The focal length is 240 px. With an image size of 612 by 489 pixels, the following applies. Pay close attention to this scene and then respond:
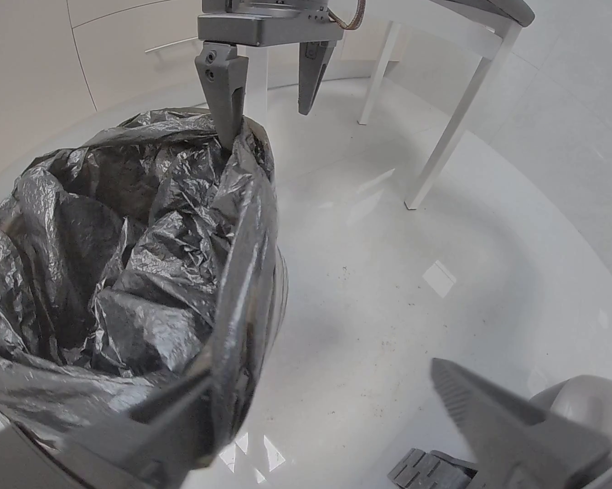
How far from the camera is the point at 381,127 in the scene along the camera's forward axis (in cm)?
71.9

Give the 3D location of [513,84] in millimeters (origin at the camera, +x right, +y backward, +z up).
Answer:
(786, -597, 635)

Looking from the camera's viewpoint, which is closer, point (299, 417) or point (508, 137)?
point (299, 417)

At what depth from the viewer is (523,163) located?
71.2cm

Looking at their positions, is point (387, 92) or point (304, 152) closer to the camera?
point (304, 152)

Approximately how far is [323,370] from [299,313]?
0.094 meters

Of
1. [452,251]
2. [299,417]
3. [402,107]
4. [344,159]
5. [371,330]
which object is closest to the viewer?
[299,417]

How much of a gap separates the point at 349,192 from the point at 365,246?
0.144m

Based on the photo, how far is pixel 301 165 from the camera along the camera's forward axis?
1.817 feet

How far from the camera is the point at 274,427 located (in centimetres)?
27.2

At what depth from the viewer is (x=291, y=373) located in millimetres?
315

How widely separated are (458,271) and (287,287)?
0.361 meters

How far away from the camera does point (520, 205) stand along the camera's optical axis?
612 mm

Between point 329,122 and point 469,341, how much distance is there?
0.690 meters

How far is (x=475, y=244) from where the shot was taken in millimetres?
492

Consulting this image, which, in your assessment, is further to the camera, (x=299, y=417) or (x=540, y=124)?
(x=540, y=124)

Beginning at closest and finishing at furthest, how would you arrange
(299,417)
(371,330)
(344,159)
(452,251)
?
1. (299,417)
2. (371,330)
3. (452,251)
4. (344,159)

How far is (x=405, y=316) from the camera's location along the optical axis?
380 millimetres

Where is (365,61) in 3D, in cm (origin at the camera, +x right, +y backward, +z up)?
(24.7, -87.9, 82.8)

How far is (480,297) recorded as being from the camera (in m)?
0.414

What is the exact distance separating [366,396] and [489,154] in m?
1.004

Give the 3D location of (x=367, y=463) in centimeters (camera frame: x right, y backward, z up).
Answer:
(7.7, -25.1, -31.0)

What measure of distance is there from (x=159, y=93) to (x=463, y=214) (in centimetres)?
89.7
